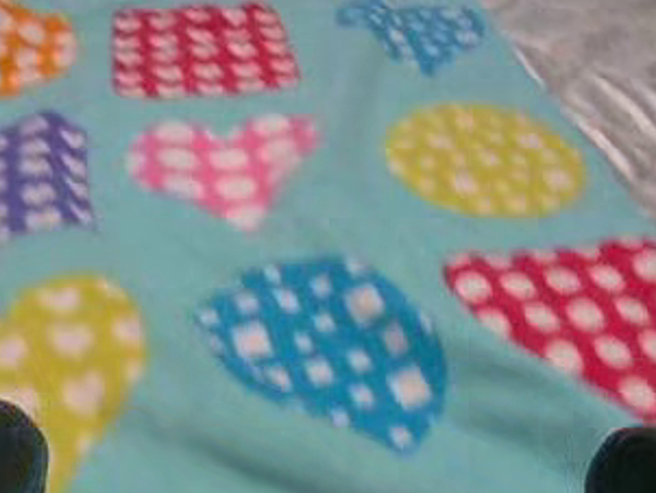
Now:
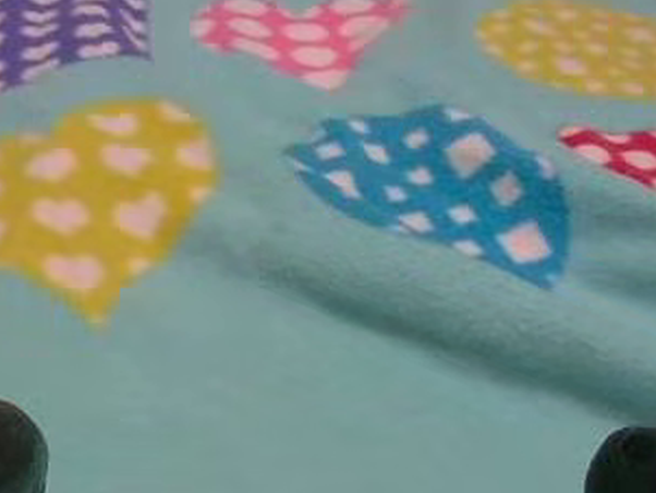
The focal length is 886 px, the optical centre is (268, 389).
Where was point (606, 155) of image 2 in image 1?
[486, 287]
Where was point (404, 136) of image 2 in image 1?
[311, 281]
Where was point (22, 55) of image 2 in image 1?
out of view
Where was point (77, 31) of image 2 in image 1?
[24, 193]
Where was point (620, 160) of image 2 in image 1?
[498, 288]
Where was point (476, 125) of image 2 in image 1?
[370, 276]
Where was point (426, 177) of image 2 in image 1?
[329, 323]
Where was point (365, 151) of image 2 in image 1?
[277, 299]
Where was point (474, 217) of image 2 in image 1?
[367, 360]
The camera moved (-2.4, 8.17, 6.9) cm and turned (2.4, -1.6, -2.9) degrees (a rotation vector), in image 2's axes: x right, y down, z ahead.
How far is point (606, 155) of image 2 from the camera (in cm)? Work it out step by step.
Same point in image 1: (486, 287)
Lens distortion: small
Corrected for the turn = (486, 287) rotated by (-2.4, 1.6, 2.9) degrees = (516, 336)
Shift in y = 336 − 155 = 181 px
Pixels from centre = 336 − 389 = -53 px
Depth = (focal length × move down − pixels from centre × move ahead) ÷ shift = (886 × 8.17 − (-53) × 6.9) ÷ 181 = (7238.62 − (-365.7)) ÷ 181 = 7604.32 ÷ 181 = 42.0 cm
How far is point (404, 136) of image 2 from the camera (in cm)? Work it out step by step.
Same point in image 1: (311, 281)
Lens distortion: small
Corrected for the turn = (311, 281) rotated by (-2.4, 1.6, 2.9) degrees = (340, 321)
Shift in y = 321 − 136 = 185 px
Pixels from centre = 321 − 389 = -68 px
Depth = (focal length × move down − pixels from centre × move ahead) ÷ shift = (886 × 8.17 − (-68) × 6.9) ÷ 185 = (7238.62 − (-469.2)) ÷ 185 = 7707.82 ÷ 185 = 41.7 cm
